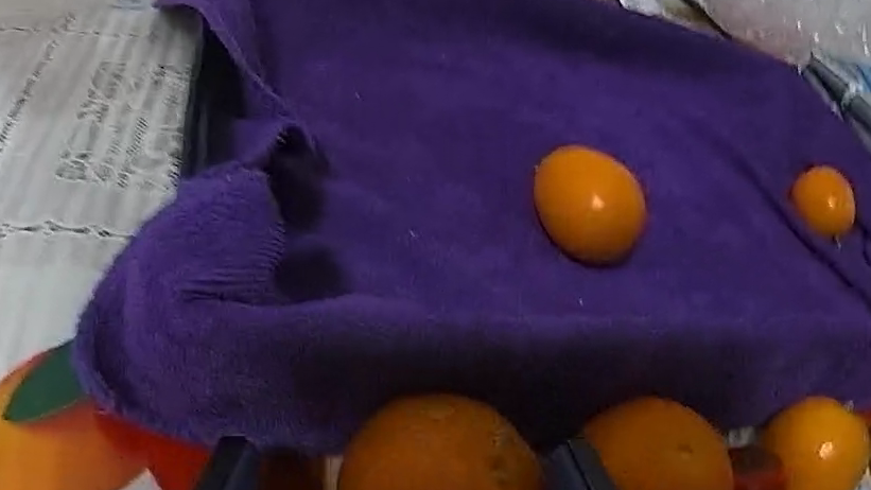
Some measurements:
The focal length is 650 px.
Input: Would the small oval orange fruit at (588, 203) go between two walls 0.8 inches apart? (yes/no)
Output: No.
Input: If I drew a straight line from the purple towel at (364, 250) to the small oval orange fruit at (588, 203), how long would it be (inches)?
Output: I get 2.6 inches.
